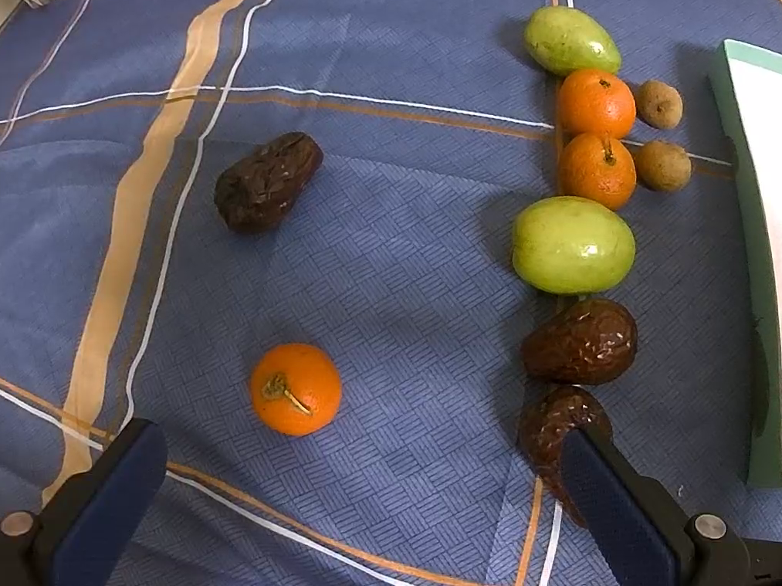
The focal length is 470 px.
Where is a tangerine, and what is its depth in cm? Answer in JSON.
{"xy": [293, 386], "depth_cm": 17.0}
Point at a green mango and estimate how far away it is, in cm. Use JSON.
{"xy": [563, 37], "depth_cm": 19.7}
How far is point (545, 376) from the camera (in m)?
0.165
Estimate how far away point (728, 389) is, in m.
0.155
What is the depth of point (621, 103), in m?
0.181
